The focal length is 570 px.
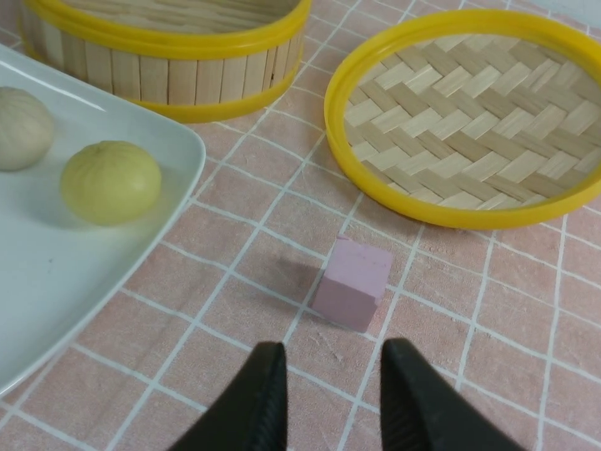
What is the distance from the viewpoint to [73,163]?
319mm

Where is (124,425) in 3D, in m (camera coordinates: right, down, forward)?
(-0.082, 0.093, 0.266)

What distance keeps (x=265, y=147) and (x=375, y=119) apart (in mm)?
94

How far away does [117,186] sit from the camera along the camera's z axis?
313 mm

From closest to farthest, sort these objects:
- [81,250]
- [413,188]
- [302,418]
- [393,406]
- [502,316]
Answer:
[393,406]
[302,418]
[81,250]
[502,316]
[413,188]

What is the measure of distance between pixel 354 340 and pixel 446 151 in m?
0.18

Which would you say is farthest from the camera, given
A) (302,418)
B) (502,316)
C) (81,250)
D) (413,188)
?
(413,188)

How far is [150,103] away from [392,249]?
197 millimetres

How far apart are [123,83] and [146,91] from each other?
15 millimetres

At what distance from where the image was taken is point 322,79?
49.1 cm

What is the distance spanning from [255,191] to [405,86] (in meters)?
0.17

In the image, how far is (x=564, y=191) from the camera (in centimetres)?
37.7

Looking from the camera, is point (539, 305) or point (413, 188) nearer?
point (539, 305)

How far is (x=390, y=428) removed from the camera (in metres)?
0.11

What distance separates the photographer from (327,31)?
0.55 metres

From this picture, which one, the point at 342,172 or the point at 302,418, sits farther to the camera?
the point at 342,172

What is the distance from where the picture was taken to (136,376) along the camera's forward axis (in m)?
0.28

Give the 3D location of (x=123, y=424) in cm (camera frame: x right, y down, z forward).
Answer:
(-8.3, 9.3, 26.6)

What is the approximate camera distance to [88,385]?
275 millimetres

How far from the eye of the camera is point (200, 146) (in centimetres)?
36.2

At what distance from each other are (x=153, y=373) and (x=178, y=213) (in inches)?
4.35

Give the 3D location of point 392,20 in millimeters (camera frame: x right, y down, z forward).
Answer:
(94, -210, 585)

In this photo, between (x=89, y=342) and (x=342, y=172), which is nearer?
(x=89, y=342)
